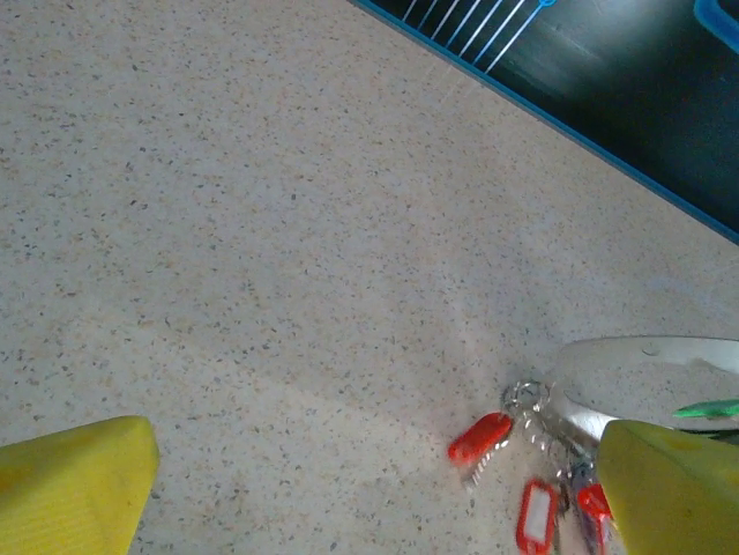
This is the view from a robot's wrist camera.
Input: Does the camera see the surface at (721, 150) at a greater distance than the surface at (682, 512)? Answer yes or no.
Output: yes
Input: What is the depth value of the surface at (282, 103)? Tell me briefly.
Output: Around 346 millimetres.
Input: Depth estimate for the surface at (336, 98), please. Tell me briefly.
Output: Somewhere near 374 millimetres.
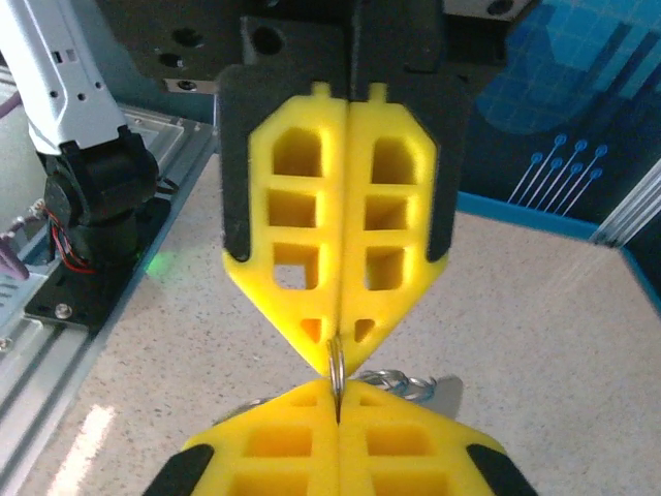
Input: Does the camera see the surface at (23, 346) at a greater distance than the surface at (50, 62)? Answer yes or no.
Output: yes
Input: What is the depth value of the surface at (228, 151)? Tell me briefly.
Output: Around 80 millimetres.
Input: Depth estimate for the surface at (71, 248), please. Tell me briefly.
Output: Somewhere near 403 millimetres.
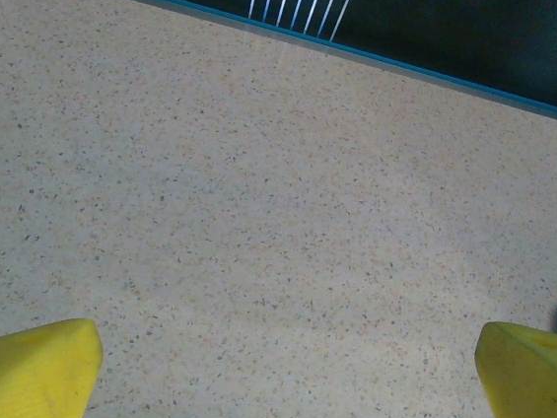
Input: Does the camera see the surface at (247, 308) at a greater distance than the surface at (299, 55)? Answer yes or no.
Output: no
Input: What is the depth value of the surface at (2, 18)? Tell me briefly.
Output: Around 374 millimetres.
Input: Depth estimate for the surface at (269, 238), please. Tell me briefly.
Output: Somewhere near 333 millimetres.
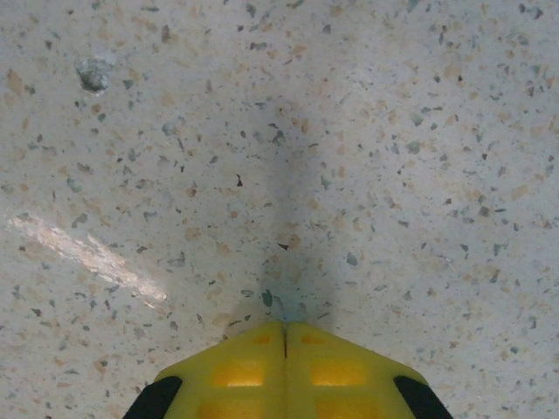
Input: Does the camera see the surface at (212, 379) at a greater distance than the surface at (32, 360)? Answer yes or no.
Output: no
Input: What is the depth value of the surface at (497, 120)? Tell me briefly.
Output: Around 92 millimetres.
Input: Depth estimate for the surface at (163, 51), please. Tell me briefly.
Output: Somewhere near 82 millimetres.
